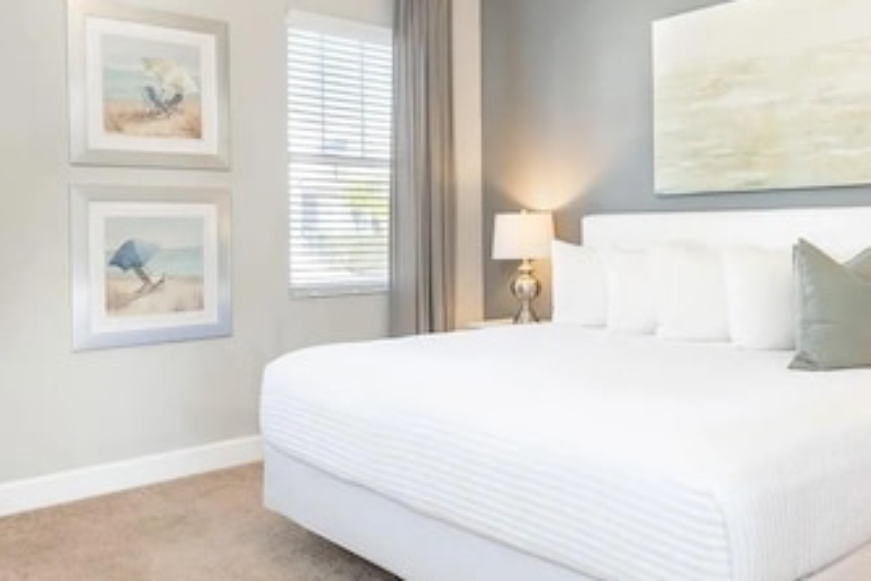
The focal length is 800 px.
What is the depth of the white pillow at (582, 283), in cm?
363.5
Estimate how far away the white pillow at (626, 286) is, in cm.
342.2
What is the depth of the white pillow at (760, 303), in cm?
289.5
